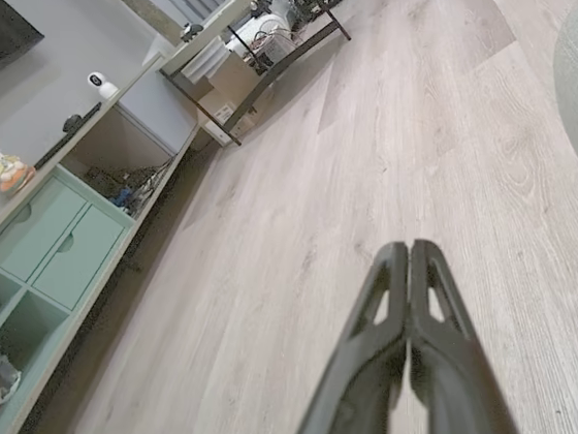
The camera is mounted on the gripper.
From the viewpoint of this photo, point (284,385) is 1.0 metres away.
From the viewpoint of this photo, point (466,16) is 1.5 metres away.
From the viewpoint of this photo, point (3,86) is 2.4 metres away.
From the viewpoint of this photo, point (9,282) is 1.7 metres away.
